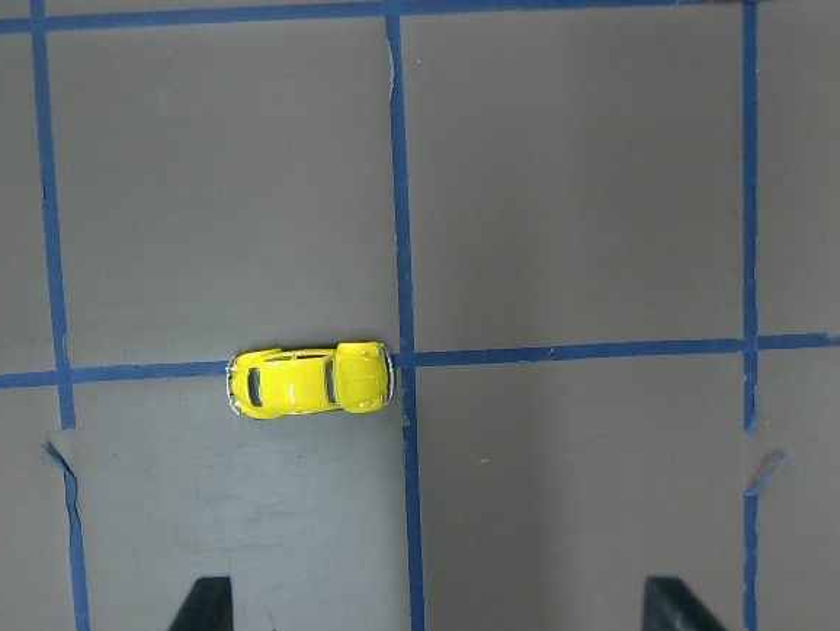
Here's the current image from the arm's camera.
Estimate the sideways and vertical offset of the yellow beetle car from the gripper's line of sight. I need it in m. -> left: 0.083 meters / up: 0.004 meters
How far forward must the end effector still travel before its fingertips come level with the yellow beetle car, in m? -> 0.280 meters
